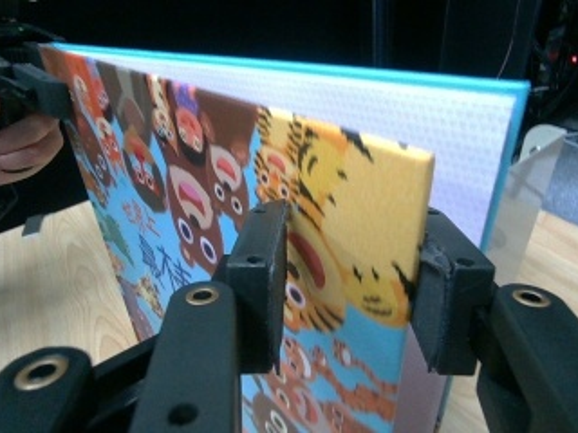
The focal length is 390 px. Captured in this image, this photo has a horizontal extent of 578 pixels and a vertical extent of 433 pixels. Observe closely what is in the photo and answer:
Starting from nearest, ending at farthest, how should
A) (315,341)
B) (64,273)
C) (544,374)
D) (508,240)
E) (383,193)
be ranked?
1. (544,374)
2. (383,193)
3. (315,341)
4. (508,240)
5. (64,273)

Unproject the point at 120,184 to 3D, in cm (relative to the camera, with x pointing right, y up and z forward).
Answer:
(-9.9, 1.9, 23.4)

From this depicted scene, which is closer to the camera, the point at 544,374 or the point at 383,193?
the point at 544,374

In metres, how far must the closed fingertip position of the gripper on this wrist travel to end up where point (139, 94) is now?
0.108

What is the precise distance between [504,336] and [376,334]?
0.029 meters

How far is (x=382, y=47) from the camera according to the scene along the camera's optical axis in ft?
4.847

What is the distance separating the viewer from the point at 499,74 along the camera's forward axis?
1.465 m

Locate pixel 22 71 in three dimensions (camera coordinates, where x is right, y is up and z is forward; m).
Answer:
(-0.167, 0.091, 0.251)

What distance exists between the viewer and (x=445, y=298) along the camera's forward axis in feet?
0.227

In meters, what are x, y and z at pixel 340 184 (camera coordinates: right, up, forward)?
(0.010, 0.006, 0.078)

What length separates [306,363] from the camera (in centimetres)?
11.9

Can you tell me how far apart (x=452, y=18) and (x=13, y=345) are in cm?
156.7

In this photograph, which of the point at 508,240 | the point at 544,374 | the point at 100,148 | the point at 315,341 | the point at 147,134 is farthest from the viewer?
the point at 508,240

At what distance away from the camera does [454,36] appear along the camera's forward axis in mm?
1439

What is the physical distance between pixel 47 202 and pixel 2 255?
0.941 ft

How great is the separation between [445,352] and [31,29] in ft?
1.127

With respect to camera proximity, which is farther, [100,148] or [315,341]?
[100,148]

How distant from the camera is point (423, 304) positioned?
0.076 m

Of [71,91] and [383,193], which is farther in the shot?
[71,91]

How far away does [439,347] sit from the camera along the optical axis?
0.073m

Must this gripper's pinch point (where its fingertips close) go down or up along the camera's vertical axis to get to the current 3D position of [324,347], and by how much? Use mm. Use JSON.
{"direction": "down", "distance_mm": 28}

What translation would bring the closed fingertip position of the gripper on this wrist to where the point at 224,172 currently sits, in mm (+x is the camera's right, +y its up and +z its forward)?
(-32, 19, 4)

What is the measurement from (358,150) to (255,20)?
4.272ft

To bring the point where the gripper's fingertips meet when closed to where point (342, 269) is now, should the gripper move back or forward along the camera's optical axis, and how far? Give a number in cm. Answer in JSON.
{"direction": "back", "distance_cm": 2.5}

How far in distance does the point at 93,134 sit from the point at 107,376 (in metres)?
0.221

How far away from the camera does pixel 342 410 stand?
0.108 metres

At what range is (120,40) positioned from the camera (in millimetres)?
1031
